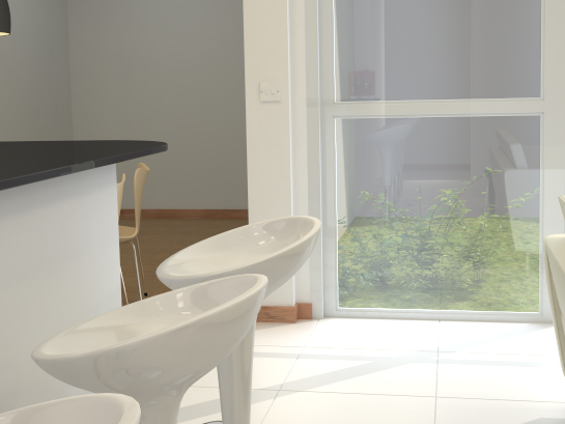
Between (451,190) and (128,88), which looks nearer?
(451,190)

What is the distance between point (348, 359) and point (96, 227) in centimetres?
248

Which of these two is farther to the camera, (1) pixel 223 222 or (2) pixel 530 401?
(1) pixel 223 222

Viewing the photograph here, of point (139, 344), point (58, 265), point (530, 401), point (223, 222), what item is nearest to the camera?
point (139, 344)

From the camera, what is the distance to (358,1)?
522cm

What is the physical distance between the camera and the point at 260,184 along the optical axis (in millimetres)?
5305

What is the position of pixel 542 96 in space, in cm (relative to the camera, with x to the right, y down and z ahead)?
(144, -64, 511)

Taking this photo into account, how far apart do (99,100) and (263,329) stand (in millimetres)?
5271

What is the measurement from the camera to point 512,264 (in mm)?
5269

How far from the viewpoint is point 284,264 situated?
2.28m

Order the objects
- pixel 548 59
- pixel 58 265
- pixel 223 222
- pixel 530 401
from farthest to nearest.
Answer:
pixel 223 222, pixel 548 59, pixel 530 401, pixel 58 265

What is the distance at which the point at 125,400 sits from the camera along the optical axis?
109cm

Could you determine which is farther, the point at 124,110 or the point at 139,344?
the point at 124,110

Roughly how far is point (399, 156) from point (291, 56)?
2.77ft

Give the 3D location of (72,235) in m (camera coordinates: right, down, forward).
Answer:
(-0.52, 0.06, 2.25)

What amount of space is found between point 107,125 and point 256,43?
4950 millimetres

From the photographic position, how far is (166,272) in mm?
2384

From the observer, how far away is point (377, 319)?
541 cm

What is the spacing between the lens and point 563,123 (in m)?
5.10

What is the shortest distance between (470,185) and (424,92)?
23.1 inches

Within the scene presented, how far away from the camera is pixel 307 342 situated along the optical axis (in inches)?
195

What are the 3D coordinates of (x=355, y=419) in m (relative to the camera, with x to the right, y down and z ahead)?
(0.30, 0.85, 3.82)

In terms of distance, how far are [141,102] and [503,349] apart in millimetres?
5930
